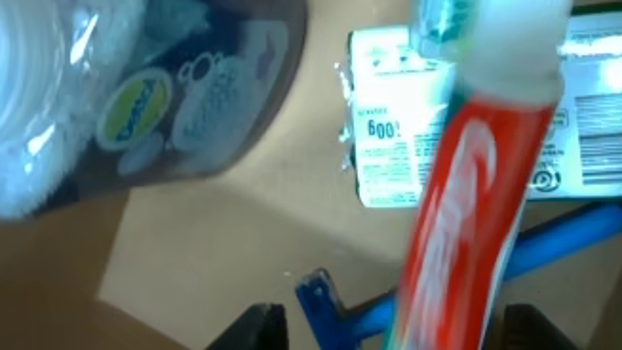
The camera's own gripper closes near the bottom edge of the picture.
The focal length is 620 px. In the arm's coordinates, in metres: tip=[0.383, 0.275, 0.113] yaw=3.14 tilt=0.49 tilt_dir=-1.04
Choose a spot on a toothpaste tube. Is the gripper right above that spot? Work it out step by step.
Toothpaste tube: at (516, 6)
Spot straight below the gripper: (476, 212)
Error right in the picture ~ 0.017 m
Error up in the picture ~ 0.058 m
Picture right, in the arm's axes = (cos(yaw), sin(yaw)) = (cos(3.14), sin(3.14)) = (-1.000, 0.002)
Picture up, in the arm's axes = (-sin(yaw), cos(yaw)) = (-0.002, -1.000)
Move = error right * picture right + error up * picture up = 0.017 * (-1.000, 0.002) + 0.058 * (-0.002, -1.000) = (-0.017, -0.058) m
New position = tip + move = (0.383, 0.275) + (-0.017, -0.058) = (0.366, 0.217) m
Length of the move = sqrt((-0.017)**2 + (-0.058)**2) = 0.060 m
Lined up (within 0.02 m)? 0.060 >= 0.02, so no
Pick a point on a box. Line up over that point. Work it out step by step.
Box: at (14, 330)
Spot straight below the gripper: (476, 212)
Error right in the picture ~ -0.150 m
Error up in the picture ~ -0.040 m
Picture right, in the arm's axes = (cos(yaw), sin(yaw)) = (cos(3.14), sin(3.14)) = (-1.000, 0.002)
Picture up, in the arm's axes = (-sin(yaw), cos(yaw)) = (-0.002, -1.000)
Move = error right * picture right + error up * picture up = -0.150 * (-1.000, 0.002) + (-0.040) * (-0.002, -1.000) = (0.150, 0.040) m
New position = tip + move = (0.383, 0.275) + (0.150, 0.040) = (0.533, 0.315) m
Length of the move = sqrt(0.150**2 + 0.040**2) = 0.155 m
Lined up before the move (within 0.02 m)? 0.155 >= 0.02, so no
